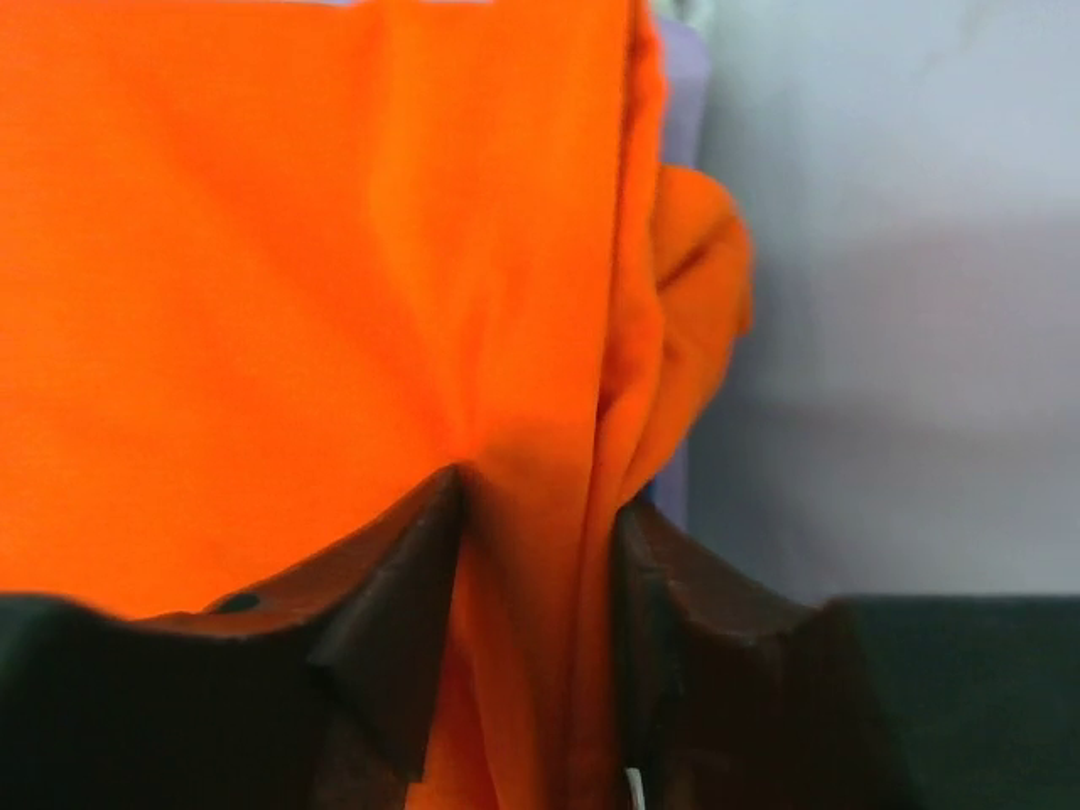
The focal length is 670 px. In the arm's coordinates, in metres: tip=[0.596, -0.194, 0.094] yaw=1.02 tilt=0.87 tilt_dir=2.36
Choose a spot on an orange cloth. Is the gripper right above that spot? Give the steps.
Orange cloth: pixel (328, 253)
Spot straight below the gripper: (529, 483)
Offset right in the image ≈ -0.045 m
Offset up in the image ≈ 0.054 m
Image right, in the arm's axes = (cos(yaw), sin(yaw)) = (cos(1.02), sin(1.02)) = (0.523, 0.852)
Image up, in the arm's axes = (-sin(yaw), cos(yaw)) = (-0.852, 0.523)
Move = offset right · image right + offset up · image up = -0.045 · (0.523, 0.852) + 0.054 · (-0.852, 0.523) = (-0.070, -0.010) m
New position = tip + move = (0.596, -0.194) + (-0.070, -0.010) = (0.526, -0.204) m
Distance to move = √((-0.070)² + (-0.010)²) = 0.071 m
Lined up (within 0.02 m)? 0.071 ≥ 0.02, so no
